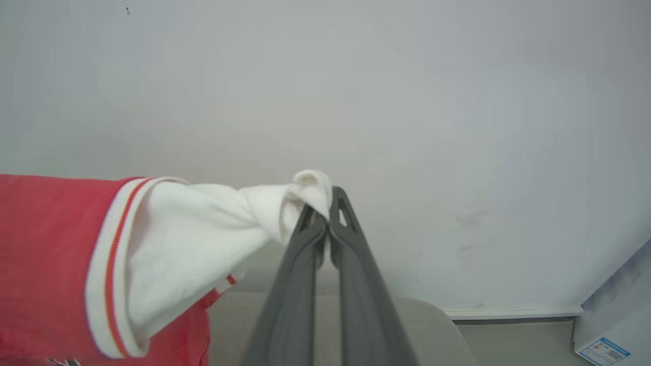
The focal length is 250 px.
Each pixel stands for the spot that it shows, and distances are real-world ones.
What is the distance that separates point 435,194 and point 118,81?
0.636 m

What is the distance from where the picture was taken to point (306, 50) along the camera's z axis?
1.285ft

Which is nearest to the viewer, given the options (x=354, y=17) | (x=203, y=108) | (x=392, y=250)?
(x=354, y=17)

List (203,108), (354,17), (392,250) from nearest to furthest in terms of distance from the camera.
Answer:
(354,17), (203,108), (392,250)

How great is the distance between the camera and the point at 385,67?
0.410 metres

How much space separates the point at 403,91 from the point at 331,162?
18.1 cm

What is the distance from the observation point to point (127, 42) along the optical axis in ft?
1.219

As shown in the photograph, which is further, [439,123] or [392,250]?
[392,250]

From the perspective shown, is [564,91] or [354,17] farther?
[564,91]

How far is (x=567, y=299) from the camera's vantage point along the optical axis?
0.779 meters

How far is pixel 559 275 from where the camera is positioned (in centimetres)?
71.2

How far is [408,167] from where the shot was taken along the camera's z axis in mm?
505

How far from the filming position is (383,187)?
1.723 ft

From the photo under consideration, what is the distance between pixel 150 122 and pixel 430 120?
509 mm

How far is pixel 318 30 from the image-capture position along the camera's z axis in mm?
378

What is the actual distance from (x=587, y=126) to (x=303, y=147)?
57.9 cm

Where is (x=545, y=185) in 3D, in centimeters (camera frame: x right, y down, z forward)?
(50.4, 1.2, 54.6)

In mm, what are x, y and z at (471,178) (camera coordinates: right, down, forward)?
(317, -4, 529)

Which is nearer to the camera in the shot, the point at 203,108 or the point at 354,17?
the point at 354,17

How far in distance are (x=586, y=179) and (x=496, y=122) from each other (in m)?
0.313

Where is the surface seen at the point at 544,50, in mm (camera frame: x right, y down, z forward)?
(376, -223, 403)

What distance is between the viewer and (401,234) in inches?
23.35

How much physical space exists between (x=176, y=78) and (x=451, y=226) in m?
0.645
